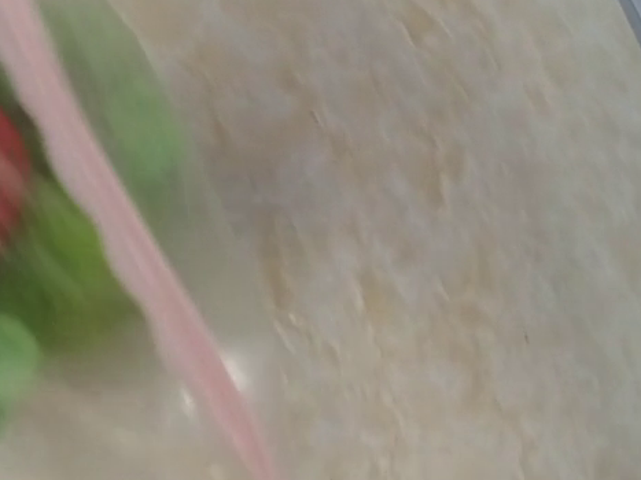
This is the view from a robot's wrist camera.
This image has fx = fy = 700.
the spot at <460, 357> distance from lens: 38.8 centimetres
distance camera to the spot at <552, 124>: 46.5 centimetres
the spot at <406, 331> z-depth: 38.6 centimetres
